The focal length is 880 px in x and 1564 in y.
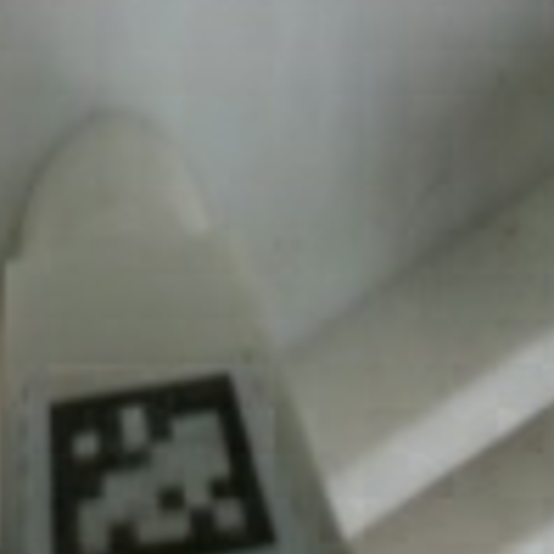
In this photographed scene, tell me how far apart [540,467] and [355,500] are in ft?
0.097

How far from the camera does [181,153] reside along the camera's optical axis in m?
0.149

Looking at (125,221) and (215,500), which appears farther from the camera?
(125,221)

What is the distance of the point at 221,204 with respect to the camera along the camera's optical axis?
152 millimetres

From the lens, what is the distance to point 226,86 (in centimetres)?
14.8

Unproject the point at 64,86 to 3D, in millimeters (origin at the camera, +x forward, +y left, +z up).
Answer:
(142, 35, 18)

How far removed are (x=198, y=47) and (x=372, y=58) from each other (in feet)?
0.098

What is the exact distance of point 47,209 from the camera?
139 millimetres

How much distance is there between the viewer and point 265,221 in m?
0.154

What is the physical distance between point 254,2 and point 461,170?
4.2 centimetres

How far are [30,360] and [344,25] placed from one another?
0.218 feet

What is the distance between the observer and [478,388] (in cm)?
14.1

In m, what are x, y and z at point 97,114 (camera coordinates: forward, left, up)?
(0.144, 0.030, 0.015)

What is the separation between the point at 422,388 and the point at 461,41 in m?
0.035

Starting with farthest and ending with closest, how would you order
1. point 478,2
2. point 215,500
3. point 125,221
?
point 478,2 → point 125,221 → point 215,500

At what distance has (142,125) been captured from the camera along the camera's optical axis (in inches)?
5.74

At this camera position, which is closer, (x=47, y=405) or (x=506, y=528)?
(x=47, y=405)

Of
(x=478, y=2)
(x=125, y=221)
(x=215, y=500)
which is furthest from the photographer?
(x=478, y=2)

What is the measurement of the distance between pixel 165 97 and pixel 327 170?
0.029m

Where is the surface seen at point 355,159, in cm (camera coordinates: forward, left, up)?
(15.5, -1.4, 1.2)

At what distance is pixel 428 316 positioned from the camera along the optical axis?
154 millimetres

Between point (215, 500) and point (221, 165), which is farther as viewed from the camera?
point (221, 165)

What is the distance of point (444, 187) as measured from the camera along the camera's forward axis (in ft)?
0.525
